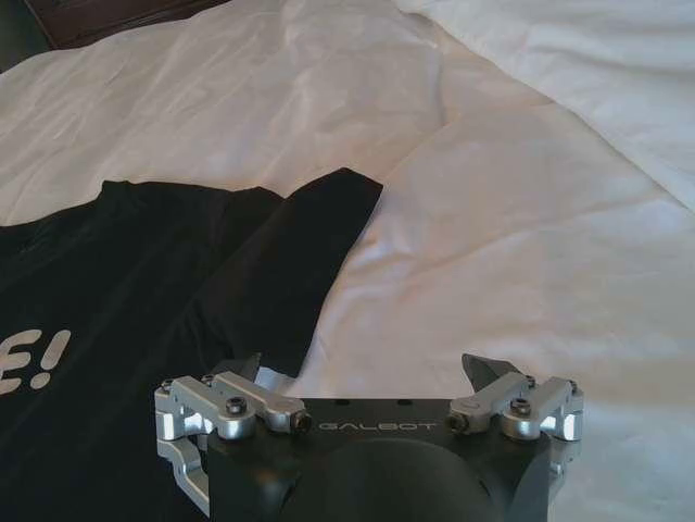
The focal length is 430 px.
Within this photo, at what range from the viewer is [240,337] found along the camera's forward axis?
281mm

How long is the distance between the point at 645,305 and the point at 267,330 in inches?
9.12

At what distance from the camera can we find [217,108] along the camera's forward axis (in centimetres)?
61.9

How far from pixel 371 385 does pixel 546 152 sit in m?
0.255

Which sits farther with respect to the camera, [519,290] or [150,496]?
[519,290]

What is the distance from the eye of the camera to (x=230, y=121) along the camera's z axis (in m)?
0.578

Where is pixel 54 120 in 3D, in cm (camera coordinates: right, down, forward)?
(-52.1, -26.2, 76.7)

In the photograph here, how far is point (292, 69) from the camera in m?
0.666

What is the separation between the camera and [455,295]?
11.11 inches

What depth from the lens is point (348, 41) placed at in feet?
2.245

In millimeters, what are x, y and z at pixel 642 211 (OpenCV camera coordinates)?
(213, -38, 298)

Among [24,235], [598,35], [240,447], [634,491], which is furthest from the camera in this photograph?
[24,235]

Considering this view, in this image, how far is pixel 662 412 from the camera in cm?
20.1

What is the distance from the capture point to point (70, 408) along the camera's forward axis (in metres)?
0.289

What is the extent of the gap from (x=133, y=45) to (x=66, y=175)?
0.728m

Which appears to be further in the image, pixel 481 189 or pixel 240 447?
pixel 481 189

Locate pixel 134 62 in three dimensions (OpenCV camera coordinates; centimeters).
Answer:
(-47.2, -46.0, 96.0)

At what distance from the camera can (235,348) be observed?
0.277 meters

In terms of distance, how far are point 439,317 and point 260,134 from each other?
14.51 inches

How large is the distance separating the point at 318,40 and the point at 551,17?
410mm

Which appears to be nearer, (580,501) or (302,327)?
(580,501)

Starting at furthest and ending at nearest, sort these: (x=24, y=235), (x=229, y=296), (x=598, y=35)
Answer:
(x=24, y=235) > (x=598, y=35) > (x=229, y=296)

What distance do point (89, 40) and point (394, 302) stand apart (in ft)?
9.884
